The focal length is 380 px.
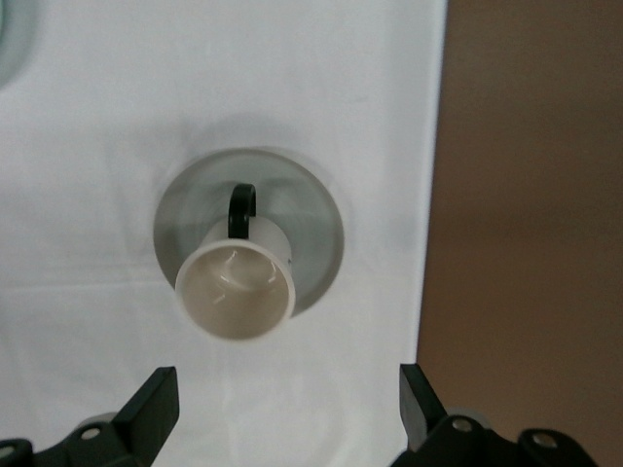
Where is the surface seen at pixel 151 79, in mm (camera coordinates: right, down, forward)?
(-139, -133, 320)

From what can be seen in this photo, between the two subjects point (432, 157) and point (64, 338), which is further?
point (64, 338)

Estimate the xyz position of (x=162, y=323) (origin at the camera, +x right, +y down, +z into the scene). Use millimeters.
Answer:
(-164, 96, 406)

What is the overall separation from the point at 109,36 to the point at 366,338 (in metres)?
0.378

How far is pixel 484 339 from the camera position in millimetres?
428

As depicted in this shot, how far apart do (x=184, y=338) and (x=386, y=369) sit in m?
0.233

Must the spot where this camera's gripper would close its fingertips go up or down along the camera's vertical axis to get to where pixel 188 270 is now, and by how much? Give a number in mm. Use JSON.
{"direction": "up", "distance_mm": 31}

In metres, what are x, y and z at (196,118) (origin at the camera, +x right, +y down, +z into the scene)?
(-0.104, -0.104, 0.332)

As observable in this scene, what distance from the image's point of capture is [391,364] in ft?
1.429

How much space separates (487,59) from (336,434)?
0.447 metres

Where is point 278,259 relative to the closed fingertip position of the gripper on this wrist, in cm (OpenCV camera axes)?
(-1.6, -4.1, 13.0)

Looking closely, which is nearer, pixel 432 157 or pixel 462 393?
pixel 432 157

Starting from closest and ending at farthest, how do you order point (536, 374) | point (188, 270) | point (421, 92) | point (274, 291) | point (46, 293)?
point (188, 270) → point (421, 92) → point (274, 291) → point (46, 293) → point (536, 374)

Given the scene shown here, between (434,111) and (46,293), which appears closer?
(434,111)

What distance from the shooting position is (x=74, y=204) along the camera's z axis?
0.356 metres

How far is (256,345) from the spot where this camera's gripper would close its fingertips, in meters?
0.270

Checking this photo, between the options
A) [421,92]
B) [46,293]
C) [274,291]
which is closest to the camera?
[421,92]

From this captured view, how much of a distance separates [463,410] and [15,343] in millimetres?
526

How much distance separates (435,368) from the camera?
440mm

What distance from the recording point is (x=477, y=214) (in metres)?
0.373

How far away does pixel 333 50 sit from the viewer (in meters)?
0.316

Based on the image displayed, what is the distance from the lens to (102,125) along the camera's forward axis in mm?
331

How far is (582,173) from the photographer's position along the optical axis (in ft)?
1.187

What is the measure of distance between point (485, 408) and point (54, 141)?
553 millimetres

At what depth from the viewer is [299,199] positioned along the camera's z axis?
14.09 inches

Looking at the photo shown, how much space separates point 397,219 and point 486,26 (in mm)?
181

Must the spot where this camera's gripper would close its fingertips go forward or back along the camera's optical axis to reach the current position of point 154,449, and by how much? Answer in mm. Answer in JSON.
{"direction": "back", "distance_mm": 37}
